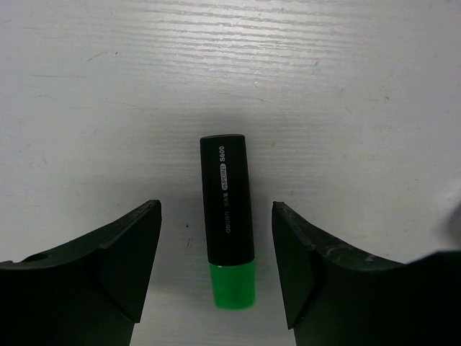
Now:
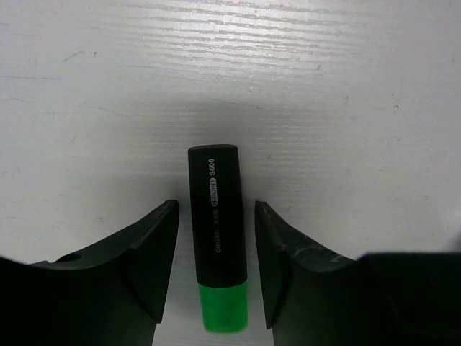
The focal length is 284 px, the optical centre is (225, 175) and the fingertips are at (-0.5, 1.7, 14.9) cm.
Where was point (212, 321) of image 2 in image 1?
[222, 299]
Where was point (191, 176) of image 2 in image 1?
[203, 163]
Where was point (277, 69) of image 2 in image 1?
[279, 65]
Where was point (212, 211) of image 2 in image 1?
[223, 195]
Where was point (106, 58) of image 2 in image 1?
[126, 57]
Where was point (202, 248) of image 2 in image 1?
[213, 229]
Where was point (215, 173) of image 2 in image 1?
[225, 159]
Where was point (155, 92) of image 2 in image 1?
[169, 88]
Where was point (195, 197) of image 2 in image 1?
[206, 183]
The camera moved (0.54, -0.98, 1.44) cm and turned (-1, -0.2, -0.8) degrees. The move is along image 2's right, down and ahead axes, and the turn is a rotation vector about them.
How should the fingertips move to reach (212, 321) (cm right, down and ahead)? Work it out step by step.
Same point in image 1: (222, 299)
Lens distortion: small
Corrected for the turn = (222, 299) rotated by (1, 0.2, 0.8) degrees = (221, 293)
Shift in y = 293 - 321 = -28 px
Pixels from centre = 293 - 175 = 118 px
Depth = (focal length * move down - pixels from centre * move ahead) / shift = (284 * (-0.98) - 118 * 1.44) / (-28) = (-278.32 - 169.92) / (-28) = -448.24 / (-28) = 16.0 cm
Right of the camera = (x - centre x) * depth / focal length = (212 - 225) * 16.0 / 284 = -0.7 cm
Down from the camera = (y - centre y) * depth / focal length = (321 - 175) * 16.0 / 284 = 8.2 cm
From the fingertips = (right, down, depth) - fingertips = (-0.7, 8.2, 16.0) - (-0.5, 1.7, 14.9) = (-0.2, 6.5, 1.1) cm
Is that point where the fingertips would close? no
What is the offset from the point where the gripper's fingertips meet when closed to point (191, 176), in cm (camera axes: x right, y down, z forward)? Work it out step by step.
Same point in image 1: (203, 163)
Lens distortion: small
Corrected for the turn = (203, 163) rotated by (1, 0.2, 0.8) degrees = (204, 158)
Shift in y = 158 - 176 = -18 px
Pixels from centre = 158 - 175 = -17 px
Depth = (focal length * move down - pixels from centre * move ahead) / shift = (284 * (-0.98) - (-17) * 1.44) / (-18) = (-278.32 - (-24.48)) / (-18) = -253.84 / (-18) = 14.1 cm
Right of the camera = (x - centre x) * depth / focal length = (191 - 225) * 14.1 / 284 = -1.7 cm
Down from the camera = (y - centre y) * depth / focal length = (176 - 175) * 14.1 / 284 = 0.0 cm
From the fingertips = (right, down, depth) - fingertips = (-1.7, 0.0, 14.1) - (-0.5, 1.7, 14.9) = (-1.2, -1.7, -0.8) cm
Is that point where the fingertips would close? maybe
